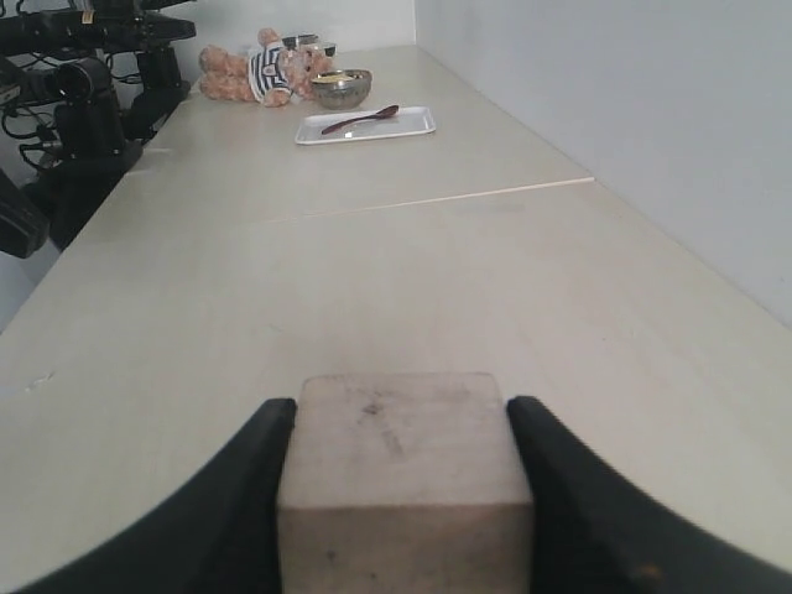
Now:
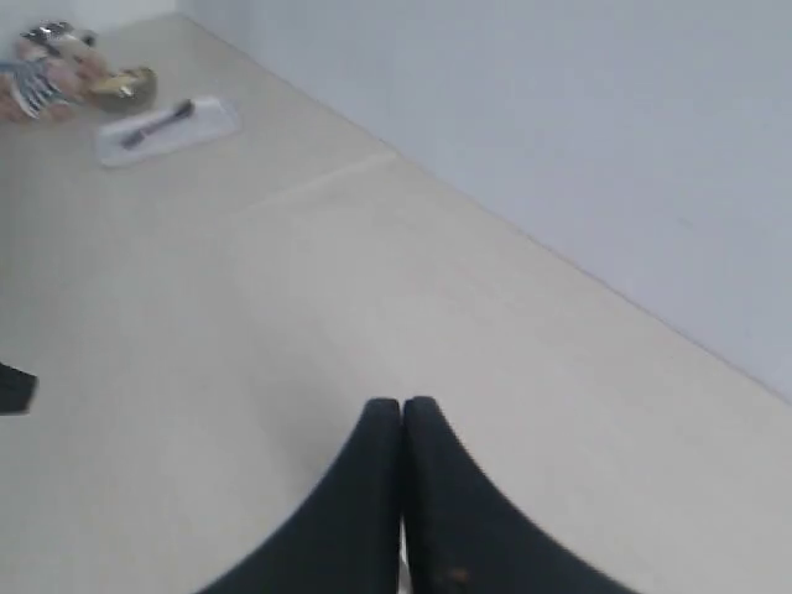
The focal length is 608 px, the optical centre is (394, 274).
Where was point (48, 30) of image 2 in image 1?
[300, 39]
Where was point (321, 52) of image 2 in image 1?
[540, 65]
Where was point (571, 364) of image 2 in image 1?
[782, 465]
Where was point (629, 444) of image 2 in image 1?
out of view
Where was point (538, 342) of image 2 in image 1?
[736, 422]
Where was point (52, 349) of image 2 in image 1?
[171, 274]
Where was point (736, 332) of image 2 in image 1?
out of view
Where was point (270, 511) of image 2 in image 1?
hidden
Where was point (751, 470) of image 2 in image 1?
out of view
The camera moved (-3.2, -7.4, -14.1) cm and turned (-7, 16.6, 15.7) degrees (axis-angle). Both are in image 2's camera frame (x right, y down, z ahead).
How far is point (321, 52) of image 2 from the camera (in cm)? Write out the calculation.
Same point in image 1: (540, 65)
Lens distortion: small
Without the rotation = (540, 65) rotated by (7, -16.6, -15.7) degrees = (291, -27)
Shift in y = -27 - 52 = -79 px
Pixels from centre = -27 - 274 = -301 px
Depth = (focal length * move down - pixels from centre * move ahead) / shift = (608 * (-7.4) - (-301) * (-14.1)) / (-79) = (-4499.2 - 4244.1) / (-79) = -8743.3 / (-79) = 110.7 cm
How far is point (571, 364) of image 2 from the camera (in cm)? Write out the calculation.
Same point in image 1: (782, 465)
Lens distortion: small
Without the rotation = (782, 465) rotated by (7, -16.6, -15.7) degrees = (585, 295)
Shift in y = 295 - 364 = -69 px
Pixels from centre = 295 - 274 = 21 px
Depth = (focal length * move down - pixels from centre * move ahead) / shift = (608 * (-7.4) - 21 * (-14.1)) / (-69) = (-4499.2 - (-296.1)) / (-69) = -4203.1 / (-69) = 60.9 cm
